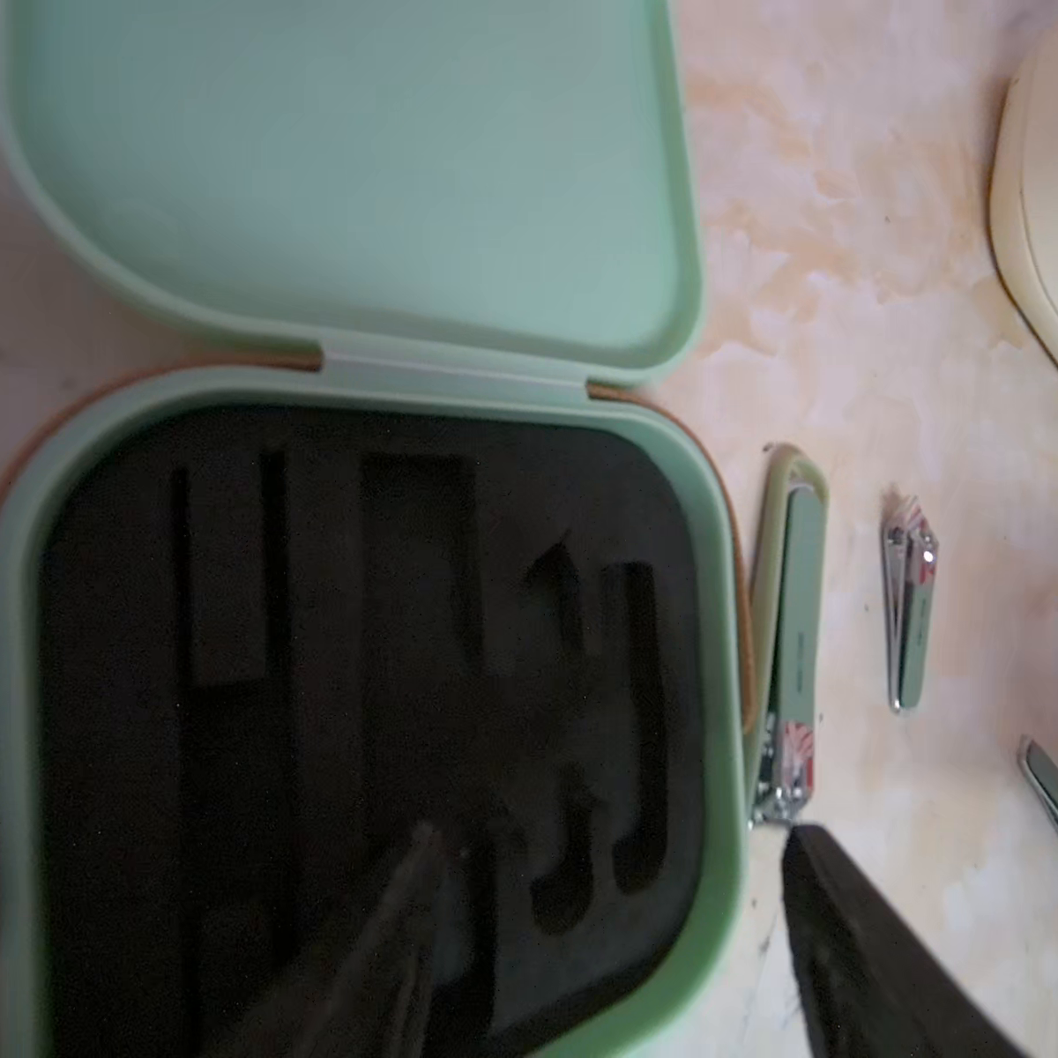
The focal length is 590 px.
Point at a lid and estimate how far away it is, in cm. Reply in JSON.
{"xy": [410, 170], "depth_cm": 10.1}
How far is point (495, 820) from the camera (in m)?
0.094
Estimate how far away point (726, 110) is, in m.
0.147
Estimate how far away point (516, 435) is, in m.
0.097
